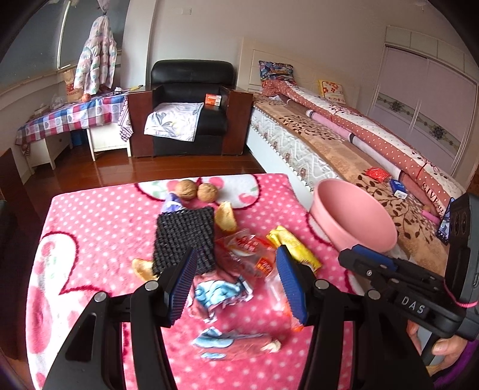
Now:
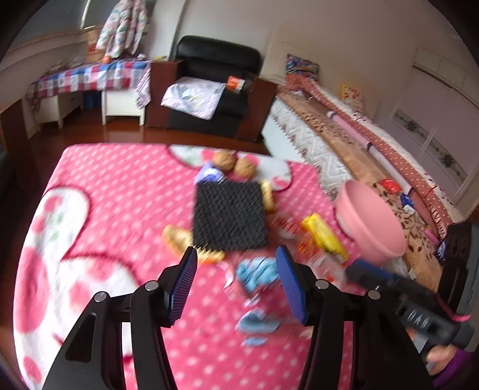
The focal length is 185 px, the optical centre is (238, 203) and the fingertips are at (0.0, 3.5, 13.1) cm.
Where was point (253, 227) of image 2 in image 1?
[204, 251]
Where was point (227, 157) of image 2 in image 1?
[187, 186]
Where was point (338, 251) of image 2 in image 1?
[306, 261]
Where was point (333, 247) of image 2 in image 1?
[301, 257]
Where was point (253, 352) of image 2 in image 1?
[218, 365]
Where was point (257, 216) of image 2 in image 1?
[207, 241]
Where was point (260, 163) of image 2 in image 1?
[224, 183]
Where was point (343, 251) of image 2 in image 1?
[312, 260]
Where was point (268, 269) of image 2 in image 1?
[218, 290]
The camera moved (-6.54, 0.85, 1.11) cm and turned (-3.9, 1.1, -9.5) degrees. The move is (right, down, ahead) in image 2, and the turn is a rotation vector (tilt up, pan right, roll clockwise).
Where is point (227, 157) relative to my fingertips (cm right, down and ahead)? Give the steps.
Same point in image 1: (187, 186)
Lens distortion: small
Without the rotation = (187, 186) rotated by (3.9, -1.1, 9.5) degrees = (187, 164)
Parallax in x = 187 - 227 = -40 px
Pixels from centre = 187 - 238 = -51 px
Depth = (focal length * move right - pixels from centre * move ahead) / parallax = (185 * (-6.54) - (-51) * 1.11) / (-40) = (-1209.9 - (-56.61)) / (-40) = -1153.29 / (-40) = 28.8 cm
Right of the camera: about -1.8 cm
Down from the camera: about -7.3 cm
Offset = (right, down, depth) - fingertips = (-1.8, -7.3, 28.8) - (0.0, 3.5, 13.1) = (-1.8, -10.8, 15.7) cm
Between the fingers? no
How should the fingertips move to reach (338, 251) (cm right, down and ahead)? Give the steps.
Same point in image 1: (306, 261)
Lens distortion: too large to triangulate
Estimated depth: about 23.1 cm
Right of the camera: about 14.3 cm
Down from the camera: about 6.9 cm
Offset = (right, down, depth) - fingertips = (14.3, 6.9, 23.1) - (0.0, 3.5, 13.1) = (14.3, 3.4, 10.0) cm
Between the fingers? no
